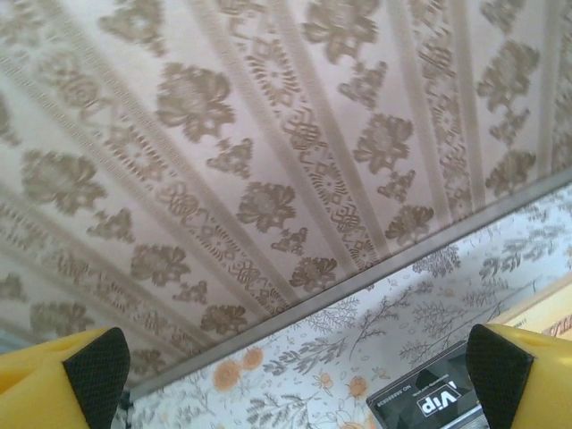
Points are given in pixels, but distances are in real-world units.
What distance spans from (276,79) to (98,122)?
155 millimetres

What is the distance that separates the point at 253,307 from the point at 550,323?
0.338 metres

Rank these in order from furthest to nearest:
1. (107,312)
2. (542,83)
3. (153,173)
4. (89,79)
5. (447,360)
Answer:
1. (107,312)
2. (542,83)
3. (153,173)
4. (89,79)
5. (447,360)

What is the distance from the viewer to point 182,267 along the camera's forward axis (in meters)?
0.408

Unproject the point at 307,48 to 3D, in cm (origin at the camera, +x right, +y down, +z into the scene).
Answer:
(1.5, -14.1, 29.3)

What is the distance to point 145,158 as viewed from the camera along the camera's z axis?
31.8 centimetres

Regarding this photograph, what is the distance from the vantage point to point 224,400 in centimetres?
42.7

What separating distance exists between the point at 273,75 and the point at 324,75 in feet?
0.154

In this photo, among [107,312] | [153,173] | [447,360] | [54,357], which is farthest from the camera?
[107,312]

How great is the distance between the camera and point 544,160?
17.29 inches

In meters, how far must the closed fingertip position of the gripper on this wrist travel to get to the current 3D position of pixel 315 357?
0.350

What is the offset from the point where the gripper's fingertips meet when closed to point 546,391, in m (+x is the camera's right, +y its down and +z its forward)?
(0.047, -0.001, -0.028)

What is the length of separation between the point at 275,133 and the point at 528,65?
0.268 meters

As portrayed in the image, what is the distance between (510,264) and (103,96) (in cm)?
44.0

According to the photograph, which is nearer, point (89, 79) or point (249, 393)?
point (89, 79)

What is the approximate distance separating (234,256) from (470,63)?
1.054ft

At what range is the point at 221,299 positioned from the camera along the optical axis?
1.502ft

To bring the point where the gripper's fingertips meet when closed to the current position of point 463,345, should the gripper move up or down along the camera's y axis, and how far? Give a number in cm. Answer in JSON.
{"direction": "down", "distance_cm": 6.0}

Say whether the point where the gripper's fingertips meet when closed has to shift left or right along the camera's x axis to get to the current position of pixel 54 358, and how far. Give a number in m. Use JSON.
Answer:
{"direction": "left", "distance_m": 0.051}

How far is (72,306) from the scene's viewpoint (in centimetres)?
40.4

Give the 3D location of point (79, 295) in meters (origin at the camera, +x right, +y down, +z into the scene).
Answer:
(-0.240, 0.092, 0.396)

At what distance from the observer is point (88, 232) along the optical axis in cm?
35.1

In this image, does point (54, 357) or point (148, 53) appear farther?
point (148, 53)

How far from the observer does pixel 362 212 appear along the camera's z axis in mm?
421

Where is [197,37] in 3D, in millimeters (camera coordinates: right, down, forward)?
(-72, -139, 270)

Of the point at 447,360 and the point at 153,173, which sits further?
the point at 153,173

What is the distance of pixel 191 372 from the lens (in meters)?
0.482
